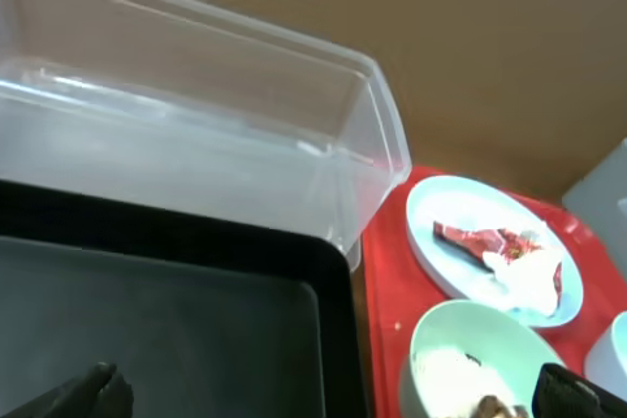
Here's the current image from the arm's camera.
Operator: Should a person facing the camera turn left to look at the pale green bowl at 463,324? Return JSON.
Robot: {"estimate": "yes"}
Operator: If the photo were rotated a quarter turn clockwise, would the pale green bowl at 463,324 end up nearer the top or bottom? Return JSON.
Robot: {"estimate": "bottom"}
